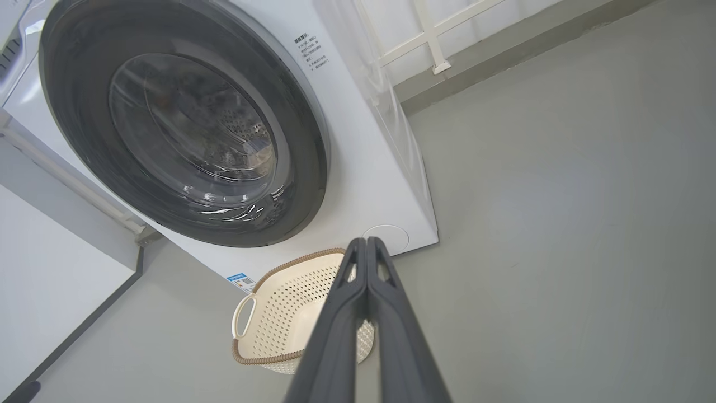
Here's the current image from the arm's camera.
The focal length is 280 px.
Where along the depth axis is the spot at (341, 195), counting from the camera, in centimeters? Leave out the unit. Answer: 51.6
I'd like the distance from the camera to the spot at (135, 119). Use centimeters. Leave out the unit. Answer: 47.2
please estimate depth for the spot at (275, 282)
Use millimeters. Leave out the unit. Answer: 643
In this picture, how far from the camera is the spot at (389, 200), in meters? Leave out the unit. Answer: 0.515
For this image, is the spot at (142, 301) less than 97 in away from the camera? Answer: Yep.
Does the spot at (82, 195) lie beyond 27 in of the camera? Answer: Yep.
